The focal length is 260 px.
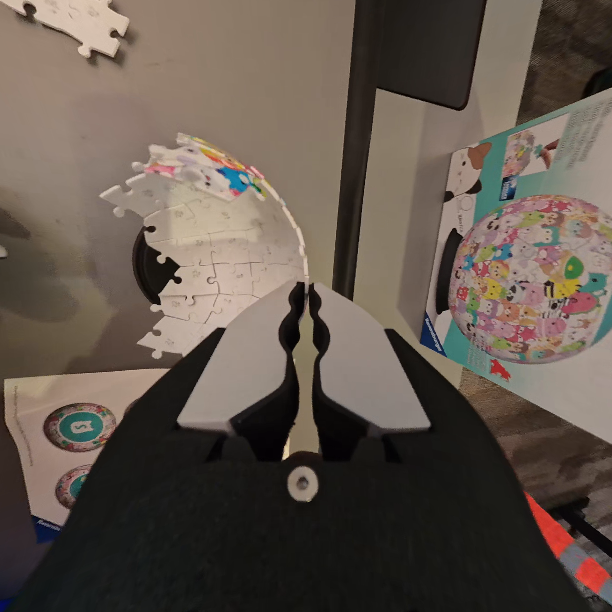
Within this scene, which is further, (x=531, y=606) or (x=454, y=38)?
(x=454, y=38)

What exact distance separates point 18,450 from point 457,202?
1.347ft

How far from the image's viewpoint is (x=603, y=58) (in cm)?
108.3

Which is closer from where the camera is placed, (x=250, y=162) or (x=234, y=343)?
(x=234, y=343)

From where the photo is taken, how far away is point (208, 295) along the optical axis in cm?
19.4

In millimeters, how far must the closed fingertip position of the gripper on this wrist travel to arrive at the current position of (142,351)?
149

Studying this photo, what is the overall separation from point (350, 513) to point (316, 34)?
27.5 centimetres

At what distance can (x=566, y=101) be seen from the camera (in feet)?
3.542

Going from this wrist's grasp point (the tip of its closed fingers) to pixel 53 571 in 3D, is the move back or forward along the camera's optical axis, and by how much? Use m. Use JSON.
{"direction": "back", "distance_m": 0.102}

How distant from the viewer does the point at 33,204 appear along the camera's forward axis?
0.163 m

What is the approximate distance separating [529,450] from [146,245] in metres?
2.274

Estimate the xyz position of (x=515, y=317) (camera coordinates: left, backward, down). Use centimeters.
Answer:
(-15.4, -18.8, 0.9)

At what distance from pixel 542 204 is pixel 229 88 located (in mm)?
228

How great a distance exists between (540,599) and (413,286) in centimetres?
24.8

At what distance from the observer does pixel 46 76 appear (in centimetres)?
15.2

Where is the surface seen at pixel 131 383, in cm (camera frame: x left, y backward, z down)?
(13.9, -20.5, 6.2)

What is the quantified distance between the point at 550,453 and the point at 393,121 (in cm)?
238.2

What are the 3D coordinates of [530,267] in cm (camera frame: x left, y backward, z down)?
(-15.7, -17.9, -2.7)

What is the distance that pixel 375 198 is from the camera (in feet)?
0.757

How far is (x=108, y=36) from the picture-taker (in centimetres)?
15.3

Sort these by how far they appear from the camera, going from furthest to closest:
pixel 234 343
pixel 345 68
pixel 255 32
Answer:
pixel 345 68 → pixel 255 32 → pixel 234 343

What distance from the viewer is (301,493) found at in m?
0.050

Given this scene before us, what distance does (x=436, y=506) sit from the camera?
0.152 ft

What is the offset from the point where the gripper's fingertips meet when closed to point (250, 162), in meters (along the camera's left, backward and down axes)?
(0.042, -0.051, -0.098)

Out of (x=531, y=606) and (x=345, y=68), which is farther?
(x=345, y=68)

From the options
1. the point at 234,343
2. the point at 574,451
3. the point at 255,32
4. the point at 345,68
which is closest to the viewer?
the point at 234,343

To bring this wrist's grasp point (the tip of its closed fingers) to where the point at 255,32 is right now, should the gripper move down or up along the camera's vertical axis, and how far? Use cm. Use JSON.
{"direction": "up", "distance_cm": 17.8}
